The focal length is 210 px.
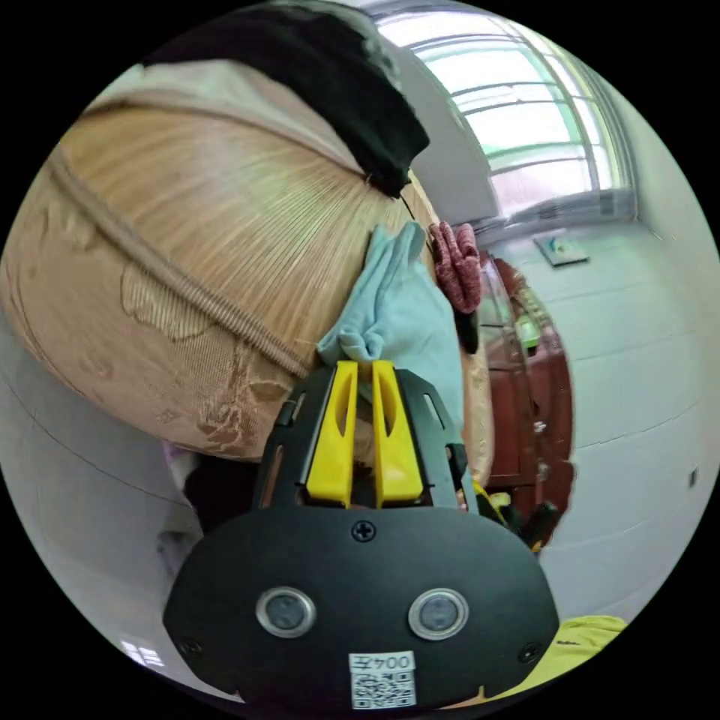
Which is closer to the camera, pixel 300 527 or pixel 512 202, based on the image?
pixel 300 527

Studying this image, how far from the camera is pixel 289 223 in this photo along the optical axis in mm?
174

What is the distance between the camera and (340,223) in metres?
0.253

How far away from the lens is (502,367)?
3.544 feet

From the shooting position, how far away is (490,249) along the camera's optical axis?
1.893 meters

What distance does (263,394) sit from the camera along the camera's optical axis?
0.150 m

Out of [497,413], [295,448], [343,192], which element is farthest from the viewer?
[497,413]

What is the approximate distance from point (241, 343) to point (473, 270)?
80.0 cm

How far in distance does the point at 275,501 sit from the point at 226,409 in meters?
0.111

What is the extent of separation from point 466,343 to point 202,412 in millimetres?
1099

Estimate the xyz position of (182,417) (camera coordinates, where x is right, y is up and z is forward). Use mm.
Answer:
(-137, -38, 123)

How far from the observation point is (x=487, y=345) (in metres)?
1.186

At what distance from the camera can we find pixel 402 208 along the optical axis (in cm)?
56.6

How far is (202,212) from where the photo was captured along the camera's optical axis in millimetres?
100

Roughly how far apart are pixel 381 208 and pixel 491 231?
88.20 inches

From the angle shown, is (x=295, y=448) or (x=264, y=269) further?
(x=264, y=269)

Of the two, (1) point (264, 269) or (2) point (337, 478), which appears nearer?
(2) point (337, 478)

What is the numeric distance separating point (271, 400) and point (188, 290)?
99 millimetres

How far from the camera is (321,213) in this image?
0.220 metres

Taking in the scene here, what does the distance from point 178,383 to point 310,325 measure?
0.114 m

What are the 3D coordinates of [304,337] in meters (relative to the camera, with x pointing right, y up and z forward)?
(-0.048, 0.025, 0.173)

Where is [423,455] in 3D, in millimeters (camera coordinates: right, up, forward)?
(22, -32, 71)

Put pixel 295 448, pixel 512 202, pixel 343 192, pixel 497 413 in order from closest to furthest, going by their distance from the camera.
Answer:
pixel 295 448
pixel 343 192
pixel 497 413
pixel 512 202
